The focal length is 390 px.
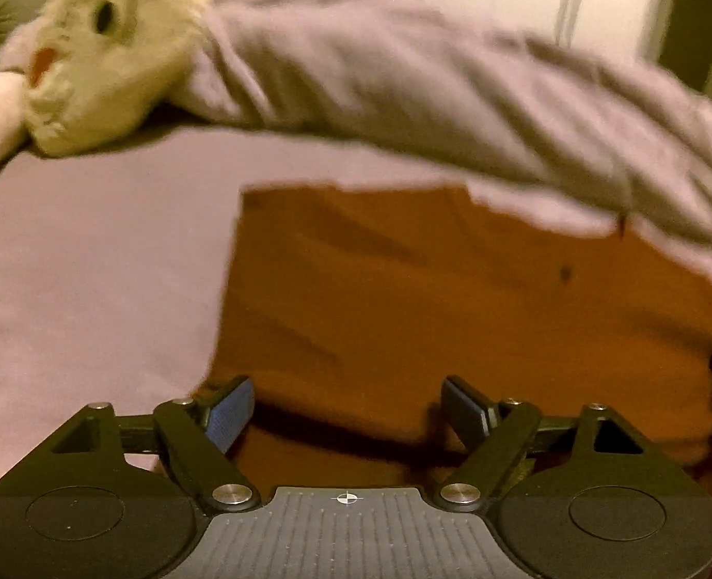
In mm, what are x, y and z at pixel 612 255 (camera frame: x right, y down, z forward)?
(223, -29, 282)

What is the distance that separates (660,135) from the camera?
316 millimetres

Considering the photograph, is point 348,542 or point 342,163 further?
point 342,163

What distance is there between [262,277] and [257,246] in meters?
0.027

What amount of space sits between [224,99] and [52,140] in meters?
0.219

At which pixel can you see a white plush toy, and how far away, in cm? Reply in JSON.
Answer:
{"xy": [107, 46], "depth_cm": 27.7}

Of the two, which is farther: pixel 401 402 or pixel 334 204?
pixel 334 204

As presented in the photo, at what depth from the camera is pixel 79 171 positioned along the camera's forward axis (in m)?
0.319

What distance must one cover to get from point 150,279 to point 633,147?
466 mm

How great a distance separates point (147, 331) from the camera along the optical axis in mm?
202

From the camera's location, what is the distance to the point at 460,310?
222 millimetres

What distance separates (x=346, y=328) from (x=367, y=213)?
106 millimetres

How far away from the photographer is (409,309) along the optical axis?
21.6 cm

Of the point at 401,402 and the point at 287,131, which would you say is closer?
the point at 401,402

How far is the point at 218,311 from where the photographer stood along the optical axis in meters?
0.220

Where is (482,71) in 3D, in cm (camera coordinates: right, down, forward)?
(12.9, -22.0, 33.1)

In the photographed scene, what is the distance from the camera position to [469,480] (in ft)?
0.211

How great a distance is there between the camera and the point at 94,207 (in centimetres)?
27.8
